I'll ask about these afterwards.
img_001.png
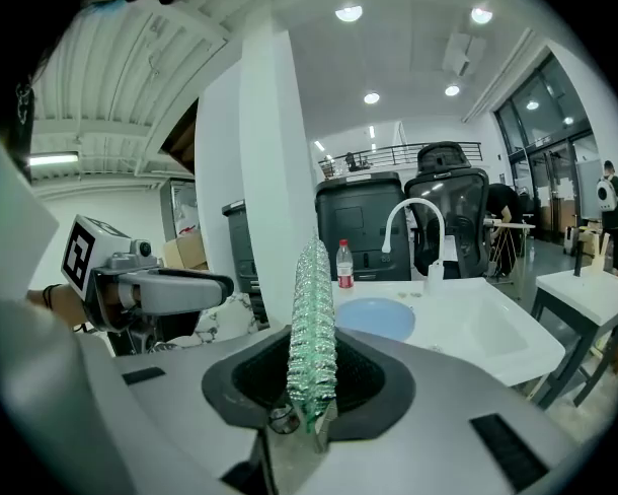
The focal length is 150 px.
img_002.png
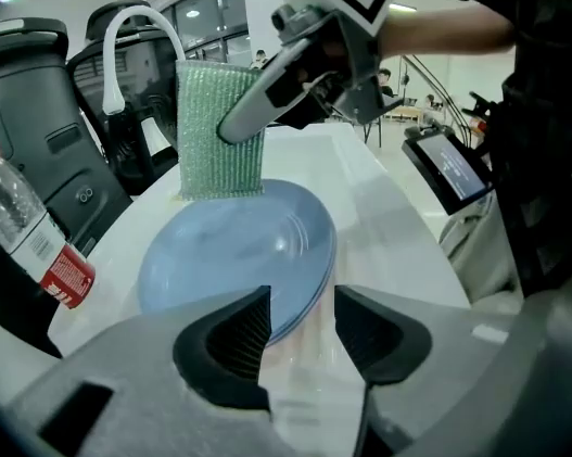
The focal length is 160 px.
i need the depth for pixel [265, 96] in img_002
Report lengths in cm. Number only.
9.7

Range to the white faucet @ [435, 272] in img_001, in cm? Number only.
45.4

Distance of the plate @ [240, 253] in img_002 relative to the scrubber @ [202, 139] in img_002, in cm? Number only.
13.7

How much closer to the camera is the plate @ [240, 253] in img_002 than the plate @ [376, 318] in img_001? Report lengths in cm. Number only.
23.7

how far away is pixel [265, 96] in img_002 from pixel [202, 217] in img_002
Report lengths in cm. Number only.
20.6

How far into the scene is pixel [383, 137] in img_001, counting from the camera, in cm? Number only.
497.1

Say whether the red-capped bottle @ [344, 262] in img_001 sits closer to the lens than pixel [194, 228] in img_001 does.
yes

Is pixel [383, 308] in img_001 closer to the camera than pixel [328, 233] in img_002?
no

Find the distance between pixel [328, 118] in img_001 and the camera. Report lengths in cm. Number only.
461.6

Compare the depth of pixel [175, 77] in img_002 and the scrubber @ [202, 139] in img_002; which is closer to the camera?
scrubber @ [202, 139] in img_002

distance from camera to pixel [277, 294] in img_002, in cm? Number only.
15.9

